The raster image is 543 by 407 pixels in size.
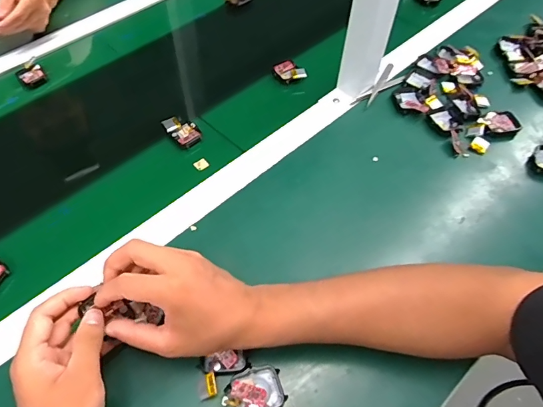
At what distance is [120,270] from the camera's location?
1.089 ft

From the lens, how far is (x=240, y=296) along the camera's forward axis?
1.114 ft

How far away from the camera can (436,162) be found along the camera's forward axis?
523mm

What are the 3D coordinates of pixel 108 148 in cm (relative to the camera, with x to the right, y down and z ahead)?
(-41.5, -13.9, 100.0)

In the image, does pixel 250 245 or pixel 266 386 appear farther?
pixel 250 245

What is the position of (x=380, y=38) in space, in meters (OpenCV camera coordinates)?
(0.135, -0.208, 0.519)

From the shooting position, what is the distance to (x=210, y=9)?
79.4 centimetres

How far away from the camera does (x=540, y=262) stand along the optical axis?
449mm

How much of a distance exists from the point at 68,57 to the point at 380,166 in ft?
1.930

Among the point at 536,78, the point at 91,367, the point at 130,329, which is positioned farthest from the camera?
the point at 536,78

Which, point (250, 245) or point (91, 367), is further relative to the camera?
point (250, 245)

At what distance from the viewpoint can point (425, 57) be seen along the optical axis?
2.038 ft

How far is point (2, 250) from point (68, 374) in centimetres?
21.8

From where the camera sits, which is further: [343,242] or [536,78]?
[536,78]

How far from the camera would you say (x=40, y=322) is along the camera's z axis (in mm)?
307

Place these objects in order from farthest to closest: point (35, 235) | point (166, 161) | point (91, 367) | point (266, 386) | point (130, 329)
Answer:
point (166, 161) → point (35, 235) → point (266, 386) → point (130, 329) → point (91, 367)

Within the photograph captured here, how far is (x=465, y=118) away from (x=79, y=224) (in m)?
0.508

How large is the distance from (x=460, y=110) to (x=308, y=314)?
0.378m

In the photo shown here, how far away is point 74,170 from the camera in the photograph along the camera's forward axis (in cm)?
99.6

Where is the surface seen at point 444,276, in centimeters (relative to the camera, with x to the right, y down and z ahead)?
(14.8, 6.3, 36.1)

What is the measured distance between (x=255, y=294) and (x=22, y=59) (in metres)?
0.550

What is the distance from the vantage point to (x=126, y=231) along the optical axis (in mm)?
483

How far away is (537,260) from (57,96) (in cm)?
98.8
